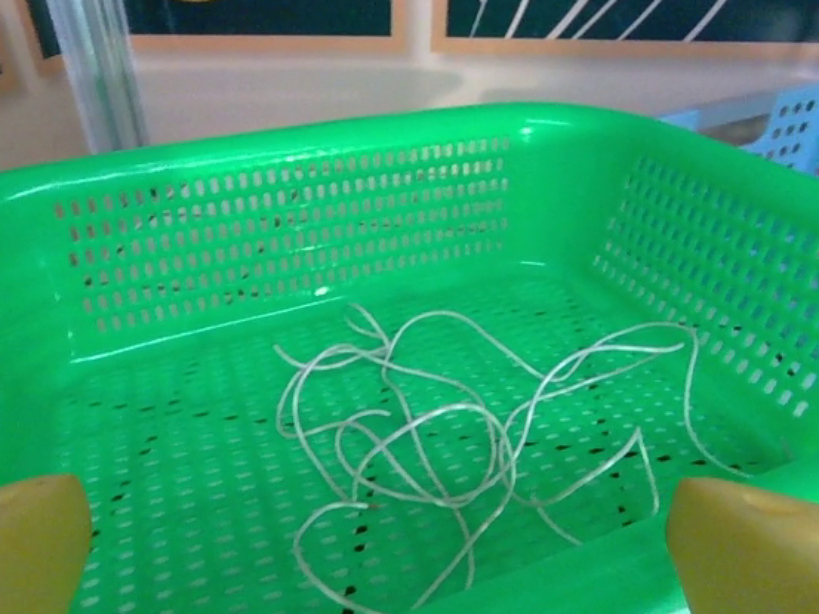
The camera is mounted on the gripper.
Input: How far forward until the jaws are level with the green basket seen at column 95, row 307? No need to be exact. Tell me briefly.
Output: About 19 cm, forward only.
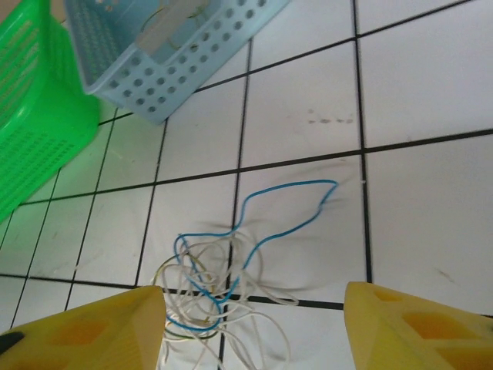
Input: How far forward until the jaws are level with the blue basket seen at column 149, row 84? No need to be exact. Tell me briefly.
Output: About 23 cm, forward only.
